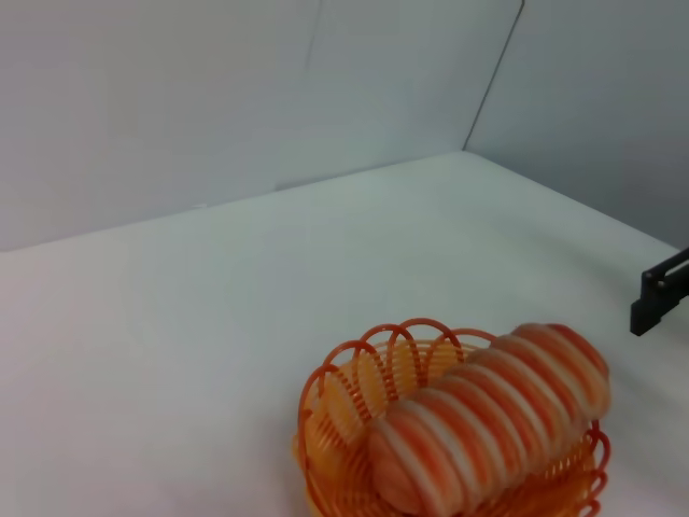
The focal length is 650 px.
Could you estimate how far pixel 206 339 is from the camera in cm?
37.9

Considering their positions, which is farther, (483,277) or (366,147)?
(366,147)

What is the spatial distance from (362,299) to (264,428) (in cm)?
15.7

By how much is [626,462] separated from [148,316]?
29.3 centimetres

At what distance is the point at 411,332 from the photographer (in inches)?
17.60

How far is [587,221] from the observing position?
0.763 metres

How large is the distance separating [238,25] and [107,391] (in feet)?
0.862

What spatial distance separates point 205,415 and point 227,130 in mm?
244

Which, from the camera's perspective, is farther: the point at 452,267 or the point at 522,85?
the point at 522,85

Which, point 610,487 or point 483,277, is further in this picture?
point 483,277

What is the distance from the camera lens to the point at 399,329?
34.3 centimetres

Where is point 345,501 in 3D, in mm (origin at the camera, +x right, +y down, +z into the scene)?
(3, 104, 286)

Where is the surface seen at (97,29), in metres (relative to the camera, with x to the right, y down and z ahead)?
(-0.134, -0.130, 0.370)

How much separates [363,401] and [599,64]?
60.8 centimetres

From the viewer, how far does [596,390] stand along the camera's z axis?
1.060 feet

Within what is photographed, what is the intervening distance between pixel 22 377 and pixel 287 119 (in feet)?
1.011

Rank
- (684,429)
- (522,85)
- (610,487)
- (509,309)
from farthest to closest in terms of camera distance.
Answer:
(522,85) > (509,309) > (684,429) > (610,487)

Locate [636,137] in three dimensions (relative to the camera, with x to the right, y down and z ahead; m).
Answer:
(0.348, -0.145, 0.769)

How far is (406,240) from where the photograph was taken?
57.7 cm

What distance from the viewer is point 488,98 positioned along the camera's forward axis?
843 millimetres

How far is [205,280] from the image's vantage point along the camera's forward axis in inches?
16.98

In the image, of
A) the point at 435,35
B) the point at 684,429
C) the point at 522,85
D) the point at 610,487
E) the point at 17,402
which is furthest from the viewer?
the point at 522,85

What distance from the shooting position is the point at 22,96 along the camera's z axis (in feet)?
1.168
